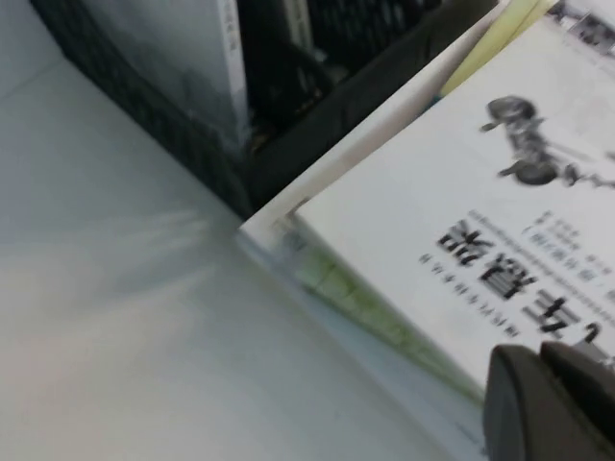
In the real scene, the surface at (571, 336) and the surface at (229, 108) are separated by 23.2 cm, point to point.
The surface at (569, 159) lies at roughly 33.4 cm from the camera.
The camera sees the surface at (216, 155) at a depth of 37.2 cm.
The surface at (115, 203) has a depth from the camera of 45.7 cm.
